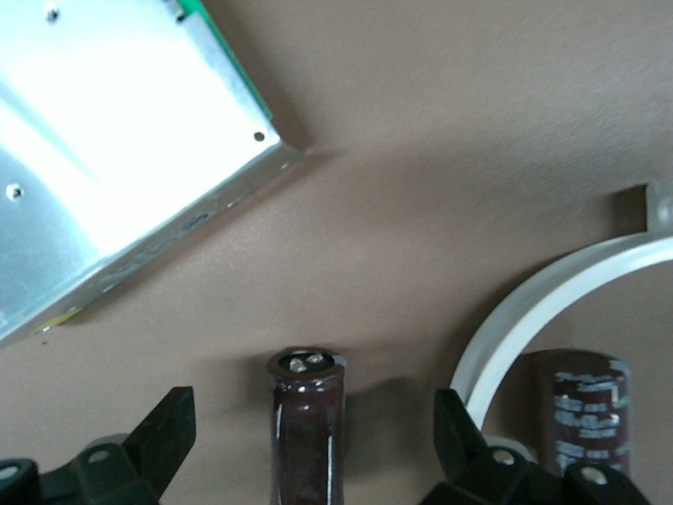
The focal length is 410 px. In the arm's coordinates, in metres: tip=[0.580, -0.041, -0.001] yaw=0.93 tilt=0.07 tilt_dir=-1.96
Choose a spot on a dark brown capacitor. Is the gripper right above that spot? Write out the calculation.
Dark brown capacitor: at (307, 431)
Going straight down, the gripper lands at: (314, 411)
Offset right in the picture ~ -0.001 m
Offset up in the picture ~ 0.001 m
Picture right, in the arm's axes = (cos(yaw), sin(yaw)) = (cos(0.93), sin(0.93)) = (0.598, 0.802)
Picture up, in the arm's axes = (-sin(yaw), cos(yaw)) = (-0.802, 0.598)
Move = offset right * picture right + offset up * picture up = -0.001 * (0.598, 0.802) + 0.001 * (-0.802, 0.598) = (-0.001, 0.000) m
Target = tip + move = (0.580, -0.041) + (-0.001, 0.000) = (0.579, -0.041) m
Length of the move = sqrt((-0.001)**2 + 0.000**2) = 0.001 m
Lined up (within 0.02 m)? 0.001 < 0.02, so yes
